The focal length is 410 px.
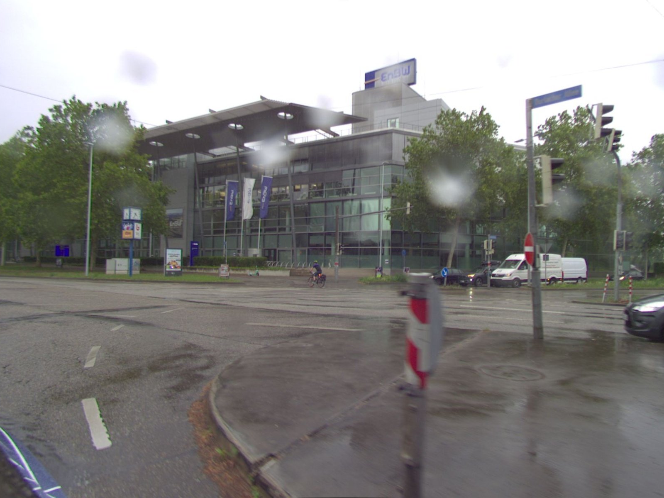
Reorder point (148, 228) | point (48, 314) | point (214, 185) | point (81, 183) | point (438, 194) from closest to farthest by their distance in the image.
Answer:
point (48, 314) → point (438, 194) → point (81, 183) → point (148, 228) → point (214, 185)

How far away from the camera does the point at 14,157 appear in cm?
4785

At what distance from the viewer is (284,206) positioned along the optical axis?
57.7 m

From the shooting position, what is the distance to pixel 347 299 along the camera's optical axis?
1650 centimetres

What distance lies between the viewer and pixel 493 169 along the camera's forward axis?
110 ft

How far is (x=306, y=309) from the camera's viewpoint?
1261 cm

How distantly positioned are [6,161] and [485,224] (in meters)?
52.5

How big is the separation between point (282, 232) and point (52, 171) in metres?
26.2

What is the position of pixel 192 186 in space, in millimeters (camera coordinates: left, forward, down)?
(22200, 66804, -9580)

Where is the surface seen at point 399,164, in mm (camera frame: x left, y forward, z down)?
(-7992, 48898, -9678)

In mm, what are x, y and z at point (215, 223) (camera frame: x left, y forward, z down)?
(20064, 72302, -4337)

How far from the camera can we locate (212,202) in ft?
223

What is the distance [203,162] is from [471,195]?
45.9 m

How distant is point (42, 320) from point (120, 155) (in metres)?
36.5

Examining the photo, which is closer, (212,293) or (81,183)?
(212,293)

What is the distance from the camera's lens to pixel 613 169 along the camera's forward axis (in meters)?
43.2

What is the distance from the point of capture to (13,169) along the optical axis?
4663cm

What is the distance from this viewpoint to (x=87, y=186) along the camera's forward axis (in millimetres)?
37969

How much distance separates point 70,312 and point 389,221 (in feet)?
105

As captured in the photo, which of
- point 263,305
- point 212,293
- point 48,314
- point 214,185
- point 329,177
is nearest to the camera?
point 48,314

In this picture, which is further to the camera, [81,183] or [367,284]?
[81,183]

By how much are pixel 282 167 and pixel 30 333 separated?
51.3 m

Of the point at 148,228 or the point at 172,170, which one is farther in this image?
the point at 172,170
